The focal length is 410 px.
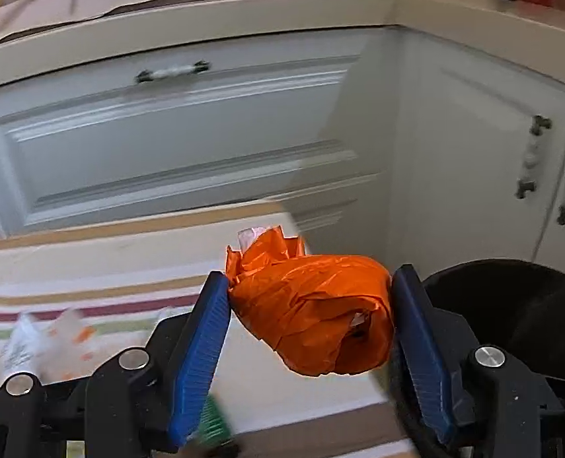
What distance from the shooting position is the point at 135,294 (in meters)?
0.316

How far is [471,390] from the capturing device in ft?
0.230

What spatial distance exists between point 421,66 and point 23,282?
0.676m

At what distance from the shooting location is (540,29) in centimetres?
35.4

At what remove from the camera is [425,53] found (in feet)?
2.034

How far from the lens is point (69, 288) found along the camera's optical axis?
0.321 metres

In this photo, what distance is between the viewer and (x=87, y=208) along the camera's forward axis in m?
0.689

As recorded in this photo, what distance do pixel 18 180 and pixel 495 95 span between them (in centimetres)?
79.8

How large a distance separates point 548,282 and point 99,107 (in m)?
0.685

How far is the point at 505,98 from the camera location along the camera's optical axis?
1.570ft

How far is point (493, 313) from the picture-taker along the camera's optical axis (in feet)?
1.401

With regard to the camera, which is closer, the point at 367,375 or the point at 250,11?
the point at 367,375

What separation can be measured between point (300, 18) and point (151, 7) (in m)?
0.244

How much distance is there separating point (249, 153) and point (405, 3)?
38.9 cm

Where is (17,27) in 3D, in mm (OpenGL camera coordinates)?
(-486, 339, -545)

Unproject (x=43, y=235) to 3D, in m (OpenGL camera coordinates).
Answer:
(-0.258, -0.014, -0.384)

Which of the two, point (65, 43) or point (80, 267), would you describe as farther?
point (65, 43)

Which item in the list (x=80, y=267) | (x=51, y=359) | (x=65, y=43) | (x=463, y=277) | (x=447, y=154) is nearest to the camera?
(x=51, y=359)

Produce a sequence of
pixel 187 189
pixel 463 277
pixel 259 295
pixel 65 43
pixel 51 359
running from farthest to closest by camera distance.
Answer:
pixel 187 189 → pixel 65 43 → pixel 463 277 → pixel 51 359 → pixel 259 295

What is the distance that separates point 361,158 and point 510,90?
37.6 cm

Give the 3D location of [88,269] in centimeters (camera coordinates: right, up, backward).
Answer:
(-17.7, -4.1, -34.1)

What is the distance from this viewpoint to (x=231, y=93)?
65.0cm
